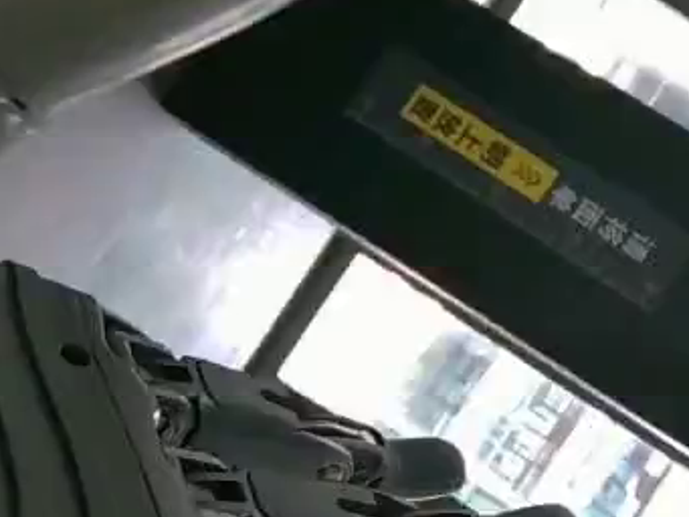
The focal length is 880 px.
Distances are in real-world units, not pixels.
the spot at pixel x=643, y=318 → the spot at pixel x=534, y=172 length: 4.1 in
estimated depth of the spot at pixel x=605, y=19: 106.7 in
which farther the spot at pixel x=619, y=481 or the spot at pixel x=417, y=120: the spot at pixel x=619, y=481
